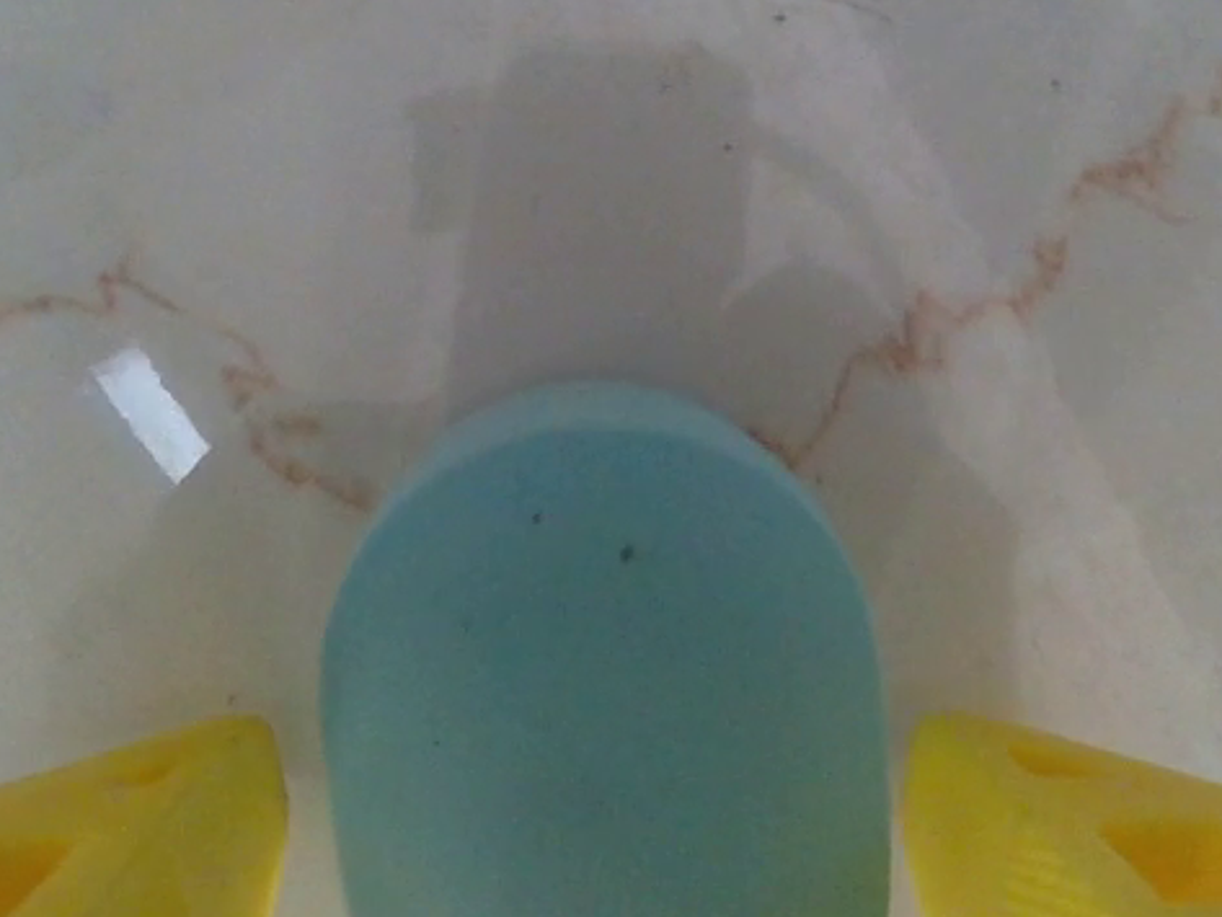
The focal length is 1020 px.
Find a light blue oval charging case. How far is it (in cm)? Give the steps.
Location: (605, 698)
Edge pixels: (324, 697), (879, 697)
Apparent size = 879 − 324 = 555 px
Real size ≈ 4.0 cm
Depth = focal length × real size / apparent size = 1020 × 4.0 / 555 = 7.4 cm
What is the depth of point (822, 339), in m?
0.090
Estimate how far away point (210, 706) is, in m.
0.096
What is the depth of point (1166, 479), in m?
0.093
